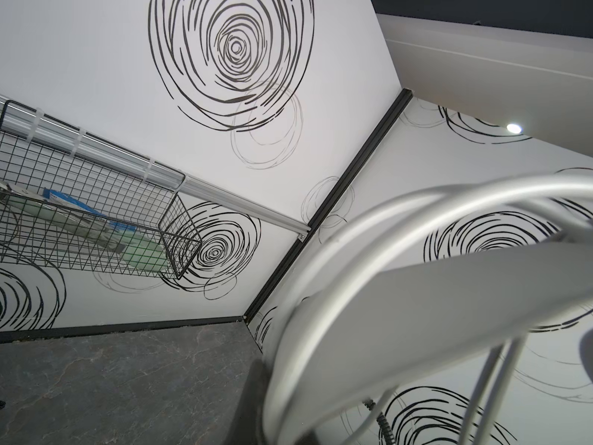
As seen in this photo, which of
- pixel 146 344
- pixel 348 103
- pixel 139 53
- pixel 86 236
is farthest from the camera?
pixel 348 103

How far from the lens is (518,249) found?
3.46 inches

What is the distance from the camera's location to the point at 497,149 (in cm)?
68.8

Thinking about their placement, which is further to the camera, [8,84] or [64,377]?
[64,377]

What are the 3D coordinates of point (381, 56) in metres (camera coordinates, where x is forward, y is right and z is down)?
(0.693, 0.220, -0.410)

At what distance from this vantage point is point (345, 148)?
2.677 ft

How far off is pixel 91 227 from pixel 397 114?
33.82 inches

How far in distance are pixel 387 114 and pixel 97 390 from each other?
1.02 metres

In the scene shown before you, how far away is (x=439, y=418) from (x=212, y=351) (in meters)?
0.61

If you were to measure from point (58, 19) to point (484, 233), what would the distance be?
0.89 m

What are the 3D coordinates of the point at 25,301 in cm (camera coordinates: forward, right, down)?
(46.0, -56.1, 15.3)

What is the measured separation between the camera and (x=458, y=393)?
62.6 centimetres

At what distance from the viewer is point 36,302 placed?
0.47m

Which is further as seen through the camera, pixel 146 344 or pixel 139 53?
pixel 146 344

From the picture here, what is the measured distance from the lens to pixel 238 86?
0.50 m

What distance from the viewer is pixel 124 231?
360mm

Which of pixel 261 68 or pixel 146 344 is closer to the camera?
pixel 261 68

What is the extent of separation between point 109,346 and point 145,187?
1.251 ft

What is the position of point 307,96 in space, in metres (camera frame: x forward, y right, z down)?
(0.617, 0.024, -0.284)

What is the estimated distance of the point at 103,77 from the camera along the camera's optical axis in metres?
0.36

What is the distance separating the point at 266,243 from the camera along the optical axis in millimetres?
842

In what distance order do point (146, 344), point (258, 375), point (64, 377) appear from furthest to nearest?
point (146, 344), point (64, 377), point (258, 375)

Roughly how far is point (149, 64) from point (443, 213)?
1.598 feet
